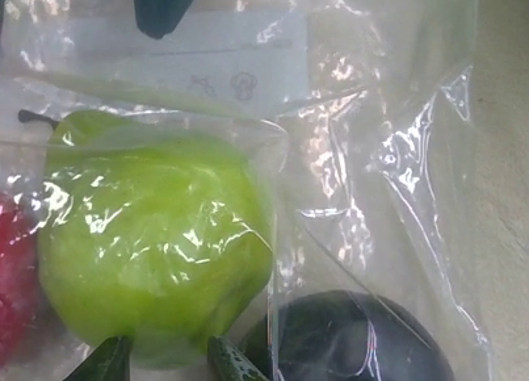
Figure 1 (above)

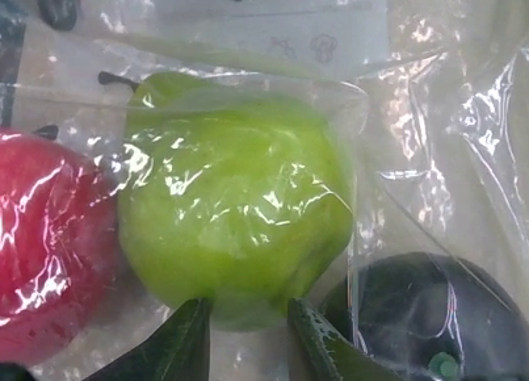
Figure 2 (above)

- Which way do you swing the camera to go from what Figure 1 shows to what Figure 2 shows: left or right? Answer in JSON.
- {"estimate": "left"}
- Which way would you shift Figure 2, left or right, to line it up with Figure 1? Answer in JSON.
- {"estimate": "left"}
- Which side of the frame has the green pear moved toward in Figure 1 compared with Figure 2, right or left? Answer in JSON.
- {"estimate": "left"}
